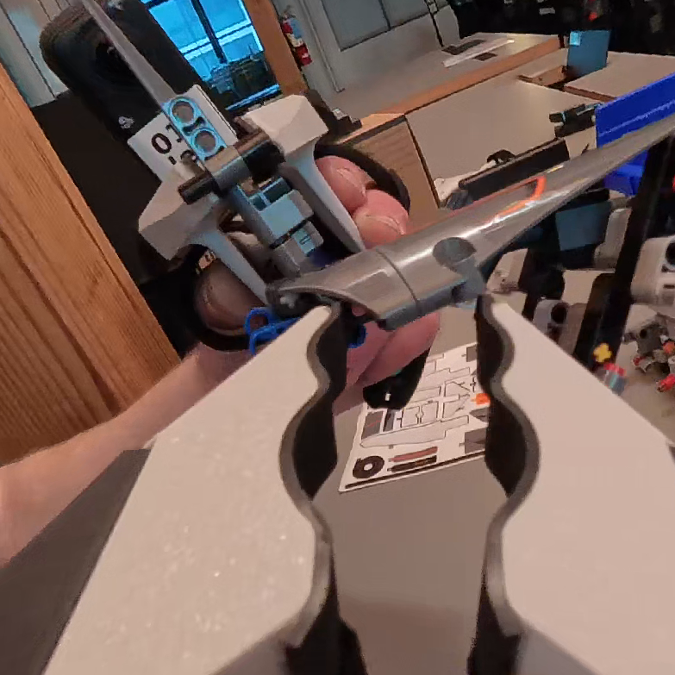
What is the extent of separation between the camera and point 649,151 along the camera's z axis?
0.489 ft

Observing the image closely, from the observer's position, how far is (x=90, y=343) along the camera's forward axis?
2.461ft

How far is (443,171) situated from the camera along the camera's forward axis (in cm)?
113.7

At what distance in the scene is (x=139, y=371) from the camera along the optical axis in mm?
810

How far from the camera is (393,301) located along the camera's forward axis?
13.4 cm

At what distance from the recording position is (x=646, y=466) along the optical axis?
8.5 centimetres

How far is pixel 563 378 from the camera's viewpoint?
104 mm

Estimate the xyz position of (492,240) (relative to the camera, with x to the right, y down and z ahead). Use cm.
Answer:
(3.2, -1.9, 13.6)

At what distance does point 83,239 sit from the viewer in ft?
2.634

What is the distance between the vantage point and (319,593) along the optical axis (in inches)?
2.86

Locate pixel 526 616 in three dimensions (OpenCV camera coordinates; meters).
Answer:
(0.020, 0.029, 0.068)
